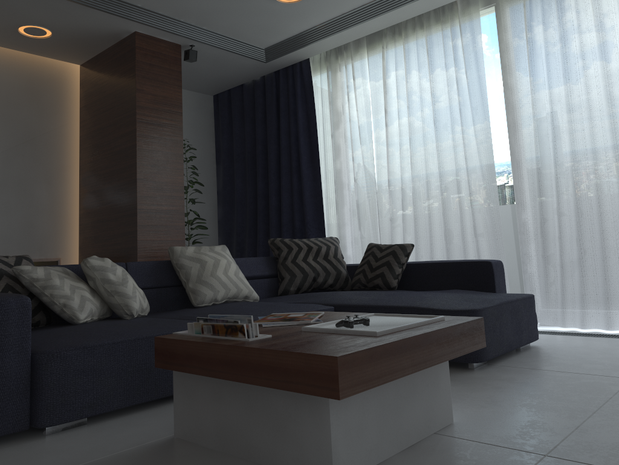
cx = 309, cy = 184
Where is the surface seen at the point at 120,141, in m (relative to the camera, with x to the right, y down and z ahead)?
(-1.62, -0.37, 4.57)

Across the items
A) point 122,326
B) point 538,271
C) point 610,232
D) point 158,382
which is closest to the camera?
point 158,382

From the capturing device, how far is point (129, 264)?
3.18 meters

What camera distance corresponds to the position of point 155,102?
457cm

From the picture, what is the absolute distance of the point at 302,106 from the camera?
542 centimetres

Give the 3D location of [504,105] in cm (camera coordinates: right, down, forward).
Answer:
(152, -62, 418)

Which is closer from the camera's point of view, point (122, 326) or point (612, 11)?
point (122, 326)

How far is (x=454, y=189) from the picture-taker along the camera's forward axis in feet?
14.2

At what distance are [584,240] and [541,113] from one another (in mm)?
932

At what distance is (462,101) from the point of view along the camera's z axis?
4.26 m

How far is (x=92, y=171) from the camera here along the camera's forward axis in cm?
488

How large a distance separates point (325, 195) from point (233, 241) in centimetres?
140

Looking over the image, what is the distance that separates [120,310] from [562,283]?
9.32 feet

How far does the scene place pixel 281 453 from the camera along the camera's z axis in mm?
1471

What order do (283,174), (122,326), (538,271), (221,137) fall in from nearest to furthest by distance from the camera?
(122,326) < (538,271) < (283,174) < (221,137)

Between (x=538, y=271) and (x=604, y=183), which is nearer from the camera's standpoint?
(x=604, y=183)

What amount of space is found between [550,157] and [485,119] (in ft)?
1.91

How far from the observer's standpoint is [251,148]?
19.3 ft

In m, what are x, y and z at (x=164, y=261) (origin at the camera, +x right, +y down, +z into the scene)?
(-0.91, 0.48, 3.36)

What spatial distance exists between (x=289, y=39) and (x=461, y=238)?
2.31 metres

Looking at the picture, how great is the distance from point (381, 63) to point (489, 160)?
140 centimetres

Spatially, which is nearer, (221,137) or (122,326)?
(122,326)

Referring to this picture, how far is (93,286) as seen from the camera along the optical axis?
8.85ft
